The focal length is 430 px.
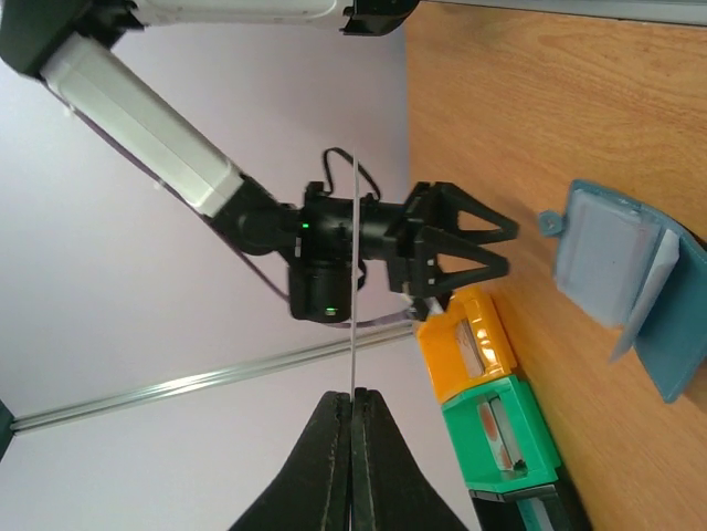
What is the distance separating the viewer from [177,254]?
838mm

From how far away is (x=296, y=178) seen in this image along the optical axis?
31.94 inches

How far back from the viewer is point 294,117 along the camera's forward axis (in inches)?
29.48

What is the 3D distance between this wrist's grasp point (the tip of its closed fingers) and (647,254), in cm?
30.1

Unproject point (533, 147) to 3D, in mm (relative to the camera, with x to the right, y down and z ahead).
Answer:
(181, -113, 426)

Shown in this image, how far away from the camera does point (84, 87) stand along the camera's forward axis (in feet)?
1.159

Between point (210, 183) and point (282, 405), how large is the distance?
682 millimetres

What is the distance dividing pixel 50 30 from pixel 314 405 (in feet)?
2.616

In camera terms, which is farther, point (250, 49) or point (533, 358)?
point (250, 49)

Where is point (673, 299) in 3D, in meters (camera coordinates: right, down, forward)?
(0.220, 0.025, 0.291)

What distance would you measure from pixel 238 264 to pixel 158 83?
0.361 meters

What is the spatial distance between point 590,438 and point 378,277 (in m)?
0.590

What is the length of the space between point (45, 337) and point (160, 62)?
0.599m

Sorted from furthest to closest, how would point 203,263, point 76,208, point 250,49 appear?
point 203,263 > point 76,208 > point 250,49

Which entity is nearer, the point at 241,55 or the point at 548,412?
the point at 548,412

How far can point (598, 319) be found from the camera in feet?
1.160

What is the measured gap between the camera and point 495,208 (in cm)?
52.7

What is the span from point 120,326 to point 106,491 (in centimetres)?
31.2

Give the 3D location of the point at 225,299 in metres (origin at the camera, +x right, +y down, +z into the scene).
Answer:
(-0.264, 0.078, 0.918)

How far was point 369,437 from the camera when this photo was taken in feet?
0.235

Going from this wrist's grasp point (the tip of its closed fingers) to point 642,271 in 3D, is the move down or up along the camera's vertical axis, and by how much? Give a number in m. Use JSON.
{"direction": "up", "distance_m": 0.027}

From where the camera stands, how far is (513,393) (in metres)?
0.517

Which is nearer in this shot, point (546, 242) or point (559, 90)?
point (559, 90)

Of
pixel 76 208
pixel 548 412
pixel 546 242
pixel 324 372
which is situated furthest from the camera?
pixel 324 372

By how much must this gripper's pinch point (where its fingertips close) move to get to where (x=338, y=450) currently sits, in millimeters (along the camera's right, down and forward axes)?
(-3, -2, -24)

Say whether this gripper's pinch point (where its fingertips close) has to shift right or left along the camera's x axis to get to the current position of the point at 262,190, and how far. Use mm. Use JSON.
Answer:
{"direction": "left", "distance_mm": 81}

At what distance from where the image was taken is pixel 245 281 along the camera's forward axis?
906 mm
